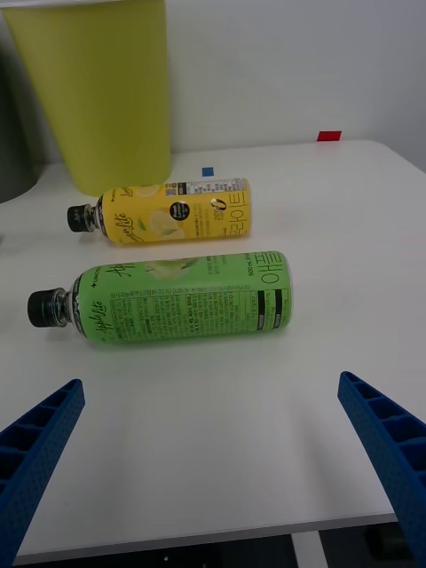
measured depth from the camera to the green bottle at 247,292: 25.4 cm.
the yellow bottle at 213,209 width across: 5.9 cm.
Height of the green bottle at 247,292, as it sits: 6.4 cm.
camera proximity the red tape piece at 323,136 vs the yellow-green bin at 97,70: The yellow-green bin.
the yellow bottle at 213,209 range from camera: 37.1 cm.
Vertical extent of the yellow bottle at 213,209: 6.4 cm.
